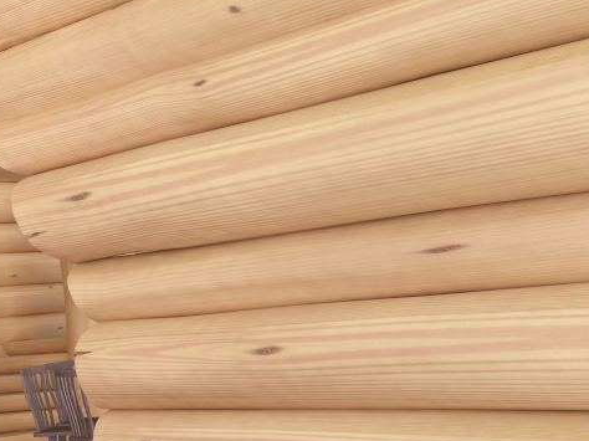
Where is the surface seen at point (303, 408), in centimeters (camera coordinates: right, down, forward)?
(4, 81, 470)

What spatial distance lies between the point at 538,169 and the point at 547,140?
12cm

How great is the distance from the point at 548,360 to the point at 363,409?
3.22 feet

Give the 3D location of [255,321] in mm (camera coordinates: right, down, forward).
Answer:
(-172, 440, 4801)

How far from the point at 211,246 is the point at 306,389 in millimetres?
954

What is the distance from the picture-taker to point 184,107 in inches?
200

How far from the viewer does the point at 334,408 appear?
4.59 m

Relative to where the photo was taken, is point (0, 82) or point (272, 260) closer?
point (272, 260)

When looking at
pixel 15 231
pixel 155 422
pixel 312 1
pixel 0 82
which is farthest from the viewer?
pixel 15 231

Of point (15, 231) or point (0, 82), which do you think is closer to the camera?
point (0, 82)

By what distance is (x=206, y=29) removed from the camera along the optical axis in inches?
195

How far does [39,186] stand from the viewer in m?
5.74

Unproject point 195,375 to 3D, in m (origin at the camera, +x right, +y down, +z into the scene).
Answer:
(-0.45, 0.70, 4.95)

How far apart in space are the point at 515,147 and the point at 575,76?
1.03 ft

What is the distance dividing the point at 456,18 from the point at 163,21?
1558 millimetres

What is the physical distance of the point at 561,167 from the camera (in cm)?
383

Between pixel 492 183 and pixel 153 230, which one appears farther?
pixel 153 230

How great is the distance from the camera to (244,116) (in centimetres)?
494

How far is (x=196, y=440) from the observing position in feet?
16.4

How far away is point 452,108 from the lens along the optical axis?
13.2ft

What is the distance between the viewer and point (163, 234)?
519 centimetres

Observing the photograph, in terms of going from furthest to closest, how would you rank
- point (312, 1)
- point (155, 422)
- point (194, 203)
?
1. point (155, 422)
2. point (194, 203)
3. point (312, 1)

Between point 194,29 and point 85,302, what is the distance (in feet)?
5.17
